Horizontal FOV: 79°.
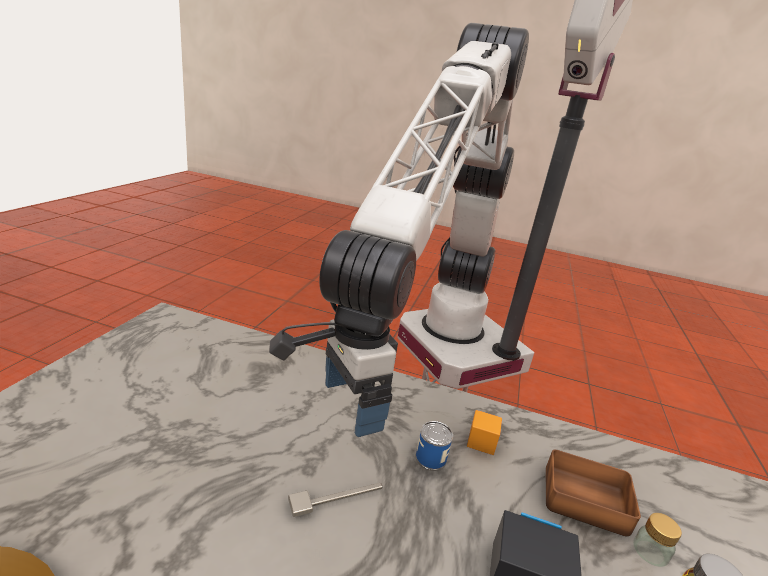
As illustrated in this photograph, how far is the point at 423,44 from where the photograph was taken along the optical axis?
14.504 ft

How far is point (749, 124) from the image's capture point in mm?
3900

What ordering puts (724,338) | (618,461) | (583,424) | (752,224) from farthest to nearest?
1. (752,224)
2. (724,338)
3. (583,424)
4. (618,461)

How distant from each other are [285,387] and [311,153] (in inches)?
181.77

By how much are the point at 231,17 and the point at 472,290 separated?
4.85 metres

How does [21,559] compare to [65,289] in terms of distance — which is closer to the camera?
[21,559]

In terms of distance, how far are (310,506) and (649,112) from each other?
4.59 m

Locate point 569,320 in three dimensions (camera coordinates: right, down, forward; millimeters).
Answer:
(1334, 234, 3326)

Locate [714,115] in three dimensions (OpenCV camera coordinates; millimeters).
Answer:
(2822, -1473, 3949)

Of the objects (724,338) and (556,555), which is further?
(724,338)

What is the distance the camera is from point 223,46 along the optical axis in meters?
5.02

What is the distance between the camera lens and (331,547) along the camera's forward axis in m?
0.64

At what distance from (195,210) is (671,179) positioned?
4.44 metres

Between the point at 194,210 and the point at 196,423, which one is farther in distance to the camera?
the point at 194,210

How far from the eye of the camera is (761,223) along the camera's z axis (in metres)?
4.14

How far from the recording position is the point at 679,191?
4.24m

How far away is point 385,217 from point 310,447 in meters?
0.45

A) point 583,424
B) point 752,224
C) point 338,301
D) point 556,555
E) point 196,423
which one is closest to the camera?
point 338,301

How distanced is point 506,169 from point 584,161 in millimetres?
3700

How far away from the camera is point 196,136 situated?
553.5 centimetres

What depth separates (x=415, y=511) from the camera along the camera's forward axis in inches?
27.82

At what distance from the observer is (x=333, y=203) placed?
526.6 centimetres

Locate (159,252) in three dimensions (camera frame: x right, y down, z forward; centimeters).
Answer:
(-168.0, -26.6, 346.1)
